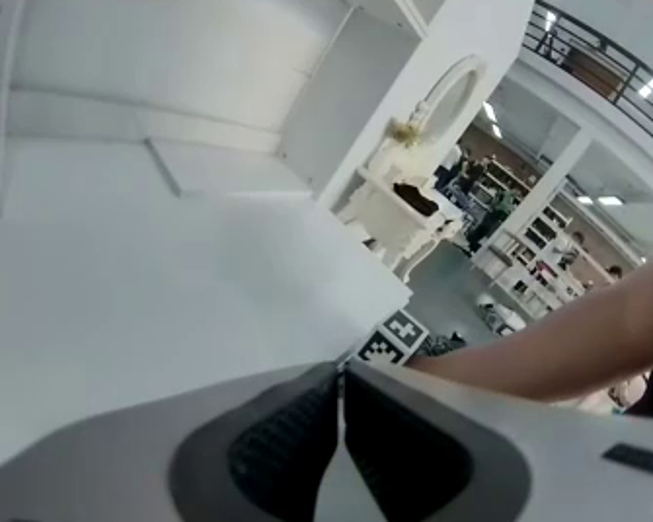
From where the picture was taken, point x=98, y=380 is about 245mm away.
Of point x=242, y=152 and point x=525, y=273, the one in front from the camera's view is point x=242, y=152.
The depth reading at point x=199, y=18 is 435mm.
